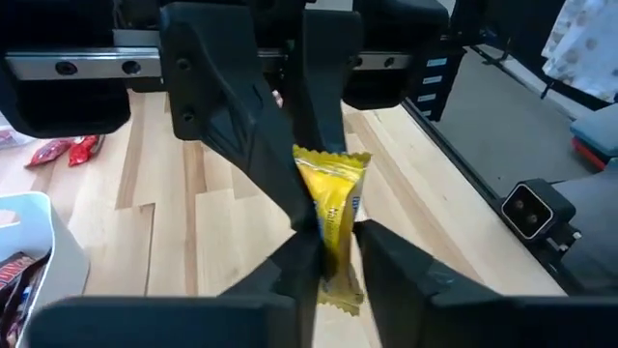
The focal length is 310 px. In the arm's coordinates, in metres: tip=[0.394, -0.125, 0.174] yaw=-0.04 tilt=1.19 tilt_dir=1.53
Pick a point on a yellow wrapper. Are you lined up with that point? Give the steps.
Yellow wrapper: pixel (337, 266)
Spot straight below the gripper: (340, 231)
Gap right in the image ≈ -0.002 m
Gap up in the image ≈ -0.016 m
Image right, in the arm's axes = (cos(yaw), sin(yaw)) = (cos(-0.04), sin(-0.04)) = (0.999, -0.040)
Image up, in the arm's axes = (-sin(yaw), cos(yaw)) = (0.040, 0.999)
Move = gap right · image right + gap up · image up = -0.002 · (0.999, -0.040) + (-0.016) · (0.040, 0.999) = (-0.003, -0.016) m
New position = tip + move = (0.394, -0.125) + (-0.003, -0.016) = (0.391, -0.141) m
Length of the move = √((-0.003)² + (-0.016)²) = 0.016 m
Lined up (within 0.02 m)? 0.016 < 0.02, so yes
